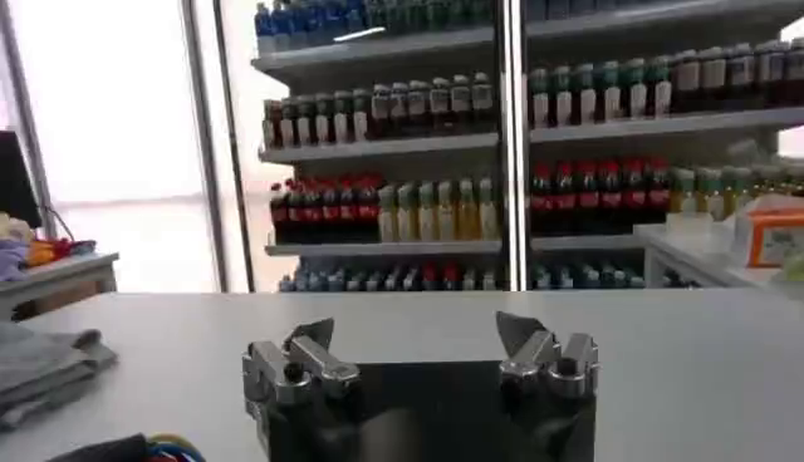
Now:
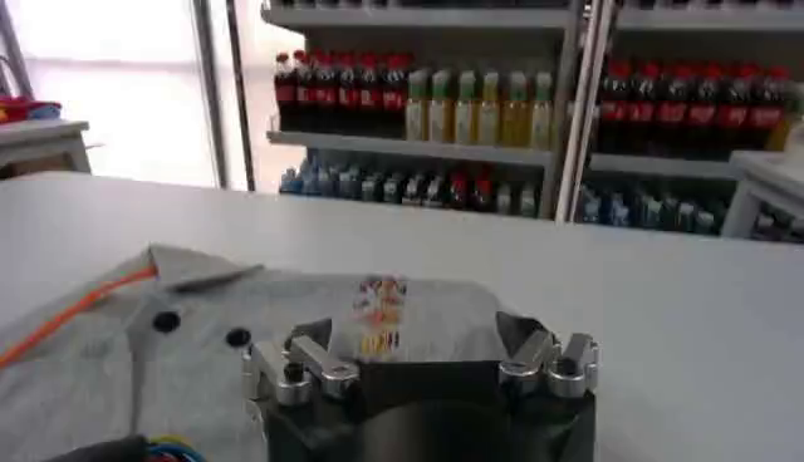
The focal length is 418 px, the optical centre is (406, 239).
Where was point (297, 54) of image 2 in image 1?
[287, 182]
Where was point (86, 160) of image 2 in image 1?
[114, 283]
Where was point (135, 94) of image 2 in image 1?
[147, 225]
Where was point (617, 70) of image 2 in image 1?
[541, 172]
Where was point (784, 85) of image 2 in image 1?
[668, 172]
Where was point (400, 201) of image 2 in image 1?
[381, 291]
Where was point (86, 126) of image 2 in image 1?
[117, 256]
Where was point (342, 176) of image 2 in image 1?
[330, 278]
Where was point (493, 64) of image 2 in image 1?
[445, 176]
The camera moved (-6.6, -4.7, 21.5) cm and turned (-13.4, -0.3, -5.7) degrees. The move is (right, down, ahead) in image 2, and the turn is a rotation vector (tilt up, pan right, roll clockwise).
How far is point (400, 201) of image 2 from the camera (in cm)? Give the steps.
Match in image 1: (381, 291)
Lens distortion: small
Corrected for the turn = (381, 291) rotated by (13.4, 0.3, 5.7) degrees = (383, 190)
Parallax in x = 383 - 400 = -17 px
Pixels from centre = 383 - 406 = -23 px
Depth = (focal length * move right - pixels from centre * move ahead) / parallax = (418 * (-6.6) - (-23) * 21.5) / (-17) = (-2758.8 - (-494.5)) / (-17) = -2264.3 / (-17) = 133.2 cm
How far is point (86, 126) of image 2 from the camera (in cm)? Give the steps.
Match in image 1: (117, 256)
Lens distortion: small
Corrected for the turn = (117, 256) rotated by (13.4, 0.3, 5.7) degrees = (117, 128)
Parallax in x = 117 - 86 = 31 px
Pixels from centre = 117 - 406 = -289 px
Depth = (focal length * move right - pixels from centre * move ahead) / parallax = (418 * (-6.6) - (-289) * 21.5) / 31 = (-2758.8 - (-6213.5)) / 31 = 3454.7 / 31 = 111.4 cm
